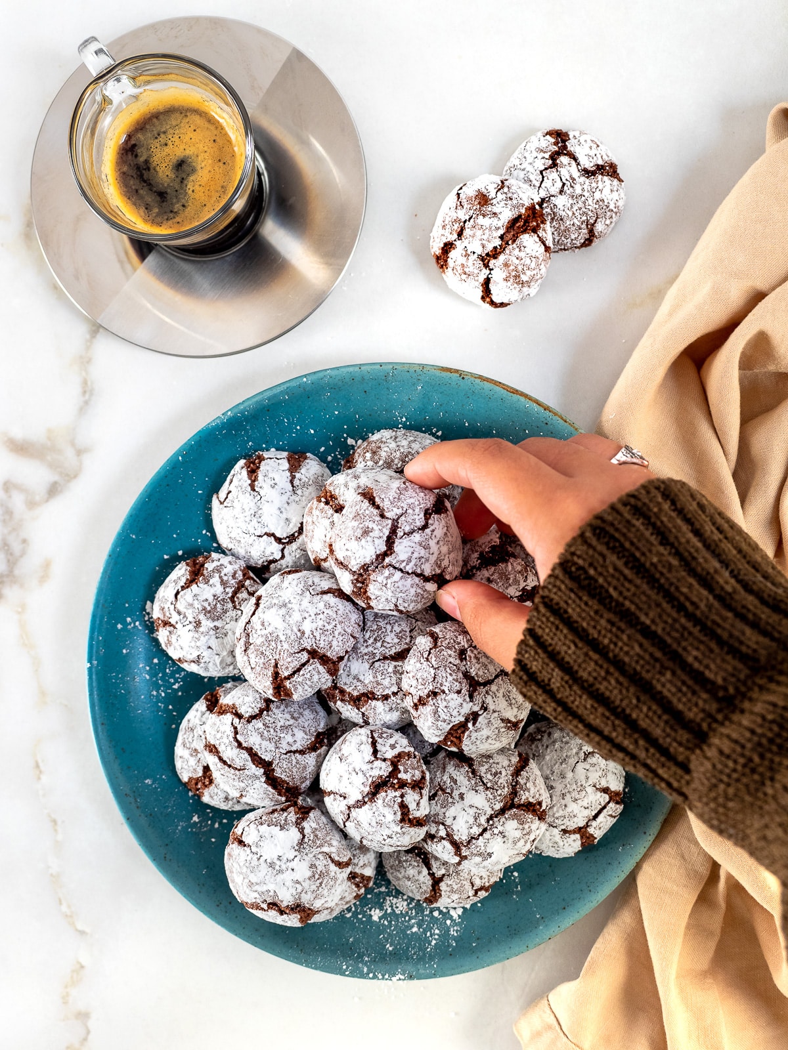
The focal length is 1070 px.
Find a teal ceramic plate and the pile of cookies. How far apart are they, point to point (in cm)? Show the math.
Teal ceramic plate: at (168, 692), depth ~ 43.2 cm
Pile of cookies: at (362, 694), depth ~ 39.7 cm
Difference in the image plane ~ 8.0 cm
Depth difference = 43.2 - 39.7 = 3.5 cm
Distance = sqrt(difference in the image plane**2 + depth difference**2) = sqrt(8.0**2 + 3.5**2) = 8.7 cm
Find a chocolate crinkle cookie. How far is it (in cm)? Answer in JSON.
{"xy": [291, 865], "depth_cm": 38.7}
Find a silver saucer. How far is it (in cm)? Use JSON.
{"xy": [280, 239], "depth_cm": 44.5}
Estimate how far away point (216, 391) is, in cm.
45.5
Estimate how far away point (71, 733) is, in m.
0.462
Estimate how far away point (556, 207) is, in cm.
43.1
